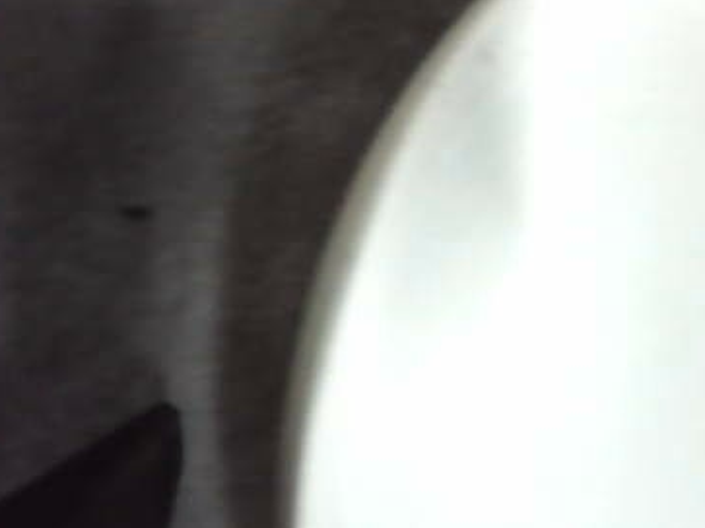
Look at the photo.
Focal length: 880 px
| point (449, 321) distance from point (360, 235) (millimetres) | 37 |
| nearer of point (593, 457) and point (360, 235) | point (360, 235) |
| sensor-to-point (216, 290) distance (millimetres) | 139 |
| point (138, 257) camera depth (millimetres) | 132 |
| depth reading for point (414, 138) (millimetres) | 136 |
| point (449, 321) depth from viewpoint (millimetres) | 164 |
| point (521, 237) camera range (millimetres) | 170 |
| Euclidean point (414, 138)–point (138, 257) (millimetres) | 44 |
